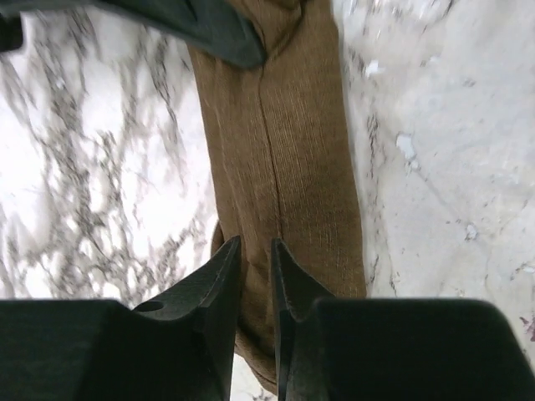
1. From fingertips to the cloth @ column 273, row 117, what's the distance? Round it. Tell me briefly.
7 centimetres.
